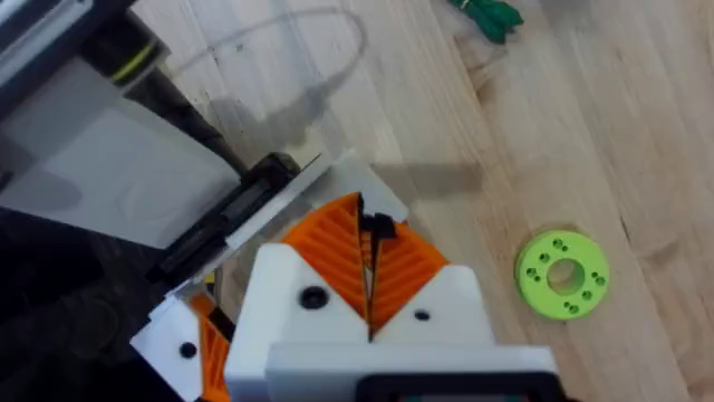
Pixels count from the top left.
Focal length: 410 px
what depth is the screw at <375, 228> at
182 millimetres from the camera.
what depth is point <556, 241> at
406 millimetres from the camera.
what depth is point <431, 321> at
130 millimetres from the camera.
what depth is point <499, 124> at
410 millimetres from the camera.
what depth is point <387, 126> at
411 millimetres from the camera.
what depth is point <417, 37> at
405 millimetres from the camera.
